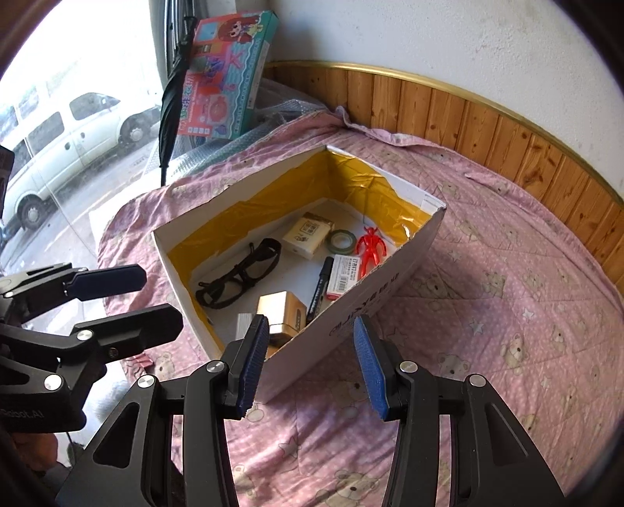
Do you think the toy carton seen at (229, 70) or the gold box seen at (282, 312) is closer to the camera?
the gold box

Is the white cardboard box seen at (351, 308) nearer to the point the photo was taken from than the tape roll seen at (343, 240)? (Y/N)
Y

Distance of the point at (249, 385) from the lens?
7.7 centimetres

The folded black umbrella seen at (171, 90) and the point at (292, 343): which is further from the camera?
the folded black umbrella seen at (171, 90)

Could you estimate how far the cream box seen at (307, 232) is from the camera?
37.5 centimetres

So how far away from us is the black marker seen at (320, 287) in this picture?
33.3 centimetres

